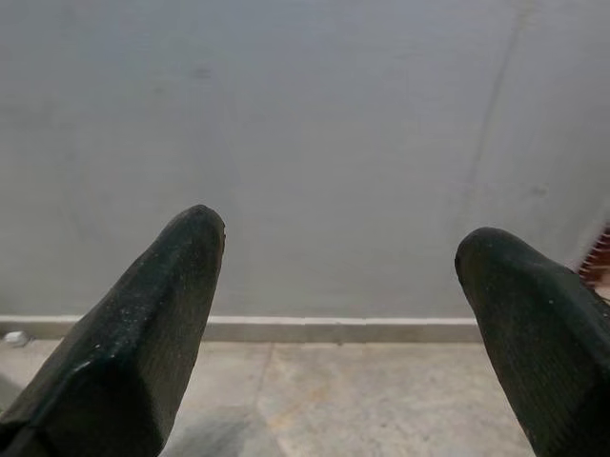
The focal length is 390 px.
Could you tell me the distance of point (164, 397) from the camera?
0.220ft

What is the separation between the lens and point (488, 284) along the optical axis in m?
0.085

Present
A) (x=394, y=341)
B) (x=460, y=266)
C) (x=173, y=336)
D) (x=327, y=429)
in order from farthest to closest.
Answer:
(x=394, y=341)
(x=327, y=429)
(x=460, y=266)
(x=173, y=336)

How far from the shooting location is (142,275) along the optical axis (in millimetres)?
69

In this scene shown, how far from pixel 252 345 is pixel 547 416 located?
3.169 feet

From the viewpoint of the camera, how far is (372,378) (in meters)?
0.900

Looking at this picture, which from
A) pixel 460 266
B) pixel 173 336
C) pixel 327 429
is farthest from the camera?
pixel 327 429

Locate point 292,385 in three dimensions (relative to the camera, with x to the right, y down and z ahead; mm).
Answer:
(-25, 376, 892)

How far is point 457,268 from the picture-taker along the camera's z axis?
105 mm

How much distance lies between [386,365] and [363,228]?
0.376 m

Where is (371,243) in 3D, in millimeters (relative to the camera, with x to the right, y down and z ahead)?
(141, 41, 792)

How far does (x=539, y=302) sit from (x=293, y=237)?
2.361ft

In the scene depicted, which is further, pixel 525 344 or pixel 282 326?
pixel 282 326

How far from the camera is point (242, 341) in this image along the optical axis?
979 millimetres

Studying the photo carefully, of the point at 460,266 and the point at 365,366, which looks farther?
the point at 365,366

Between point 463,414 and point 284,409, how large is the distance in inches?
15.50

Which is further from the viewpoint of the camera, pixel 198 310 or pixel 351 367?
pixel 351 367

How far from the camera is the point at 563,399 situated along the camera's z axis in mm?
63

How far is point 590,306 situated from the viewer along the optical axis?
64mm

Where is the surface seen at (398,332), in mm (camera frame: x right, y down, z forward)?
(237, 269, 945)

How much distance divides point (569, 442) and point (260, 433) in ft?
2.849

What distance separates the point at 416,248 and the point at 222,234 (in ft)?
2.440

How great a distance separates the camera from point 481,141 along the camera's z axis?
2.164 feet
